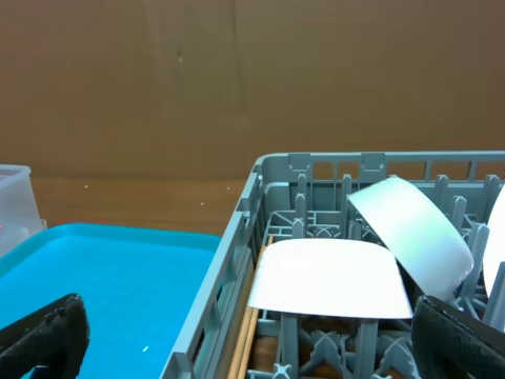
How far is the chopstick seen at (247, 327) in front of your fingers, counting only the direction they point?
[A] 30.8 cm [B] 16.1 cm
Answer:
[B] 16.1 cm
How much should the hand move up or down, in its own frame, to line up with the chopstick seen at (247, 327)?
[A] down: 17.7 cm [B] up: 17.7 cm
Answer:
[A] down: 17.7 cm
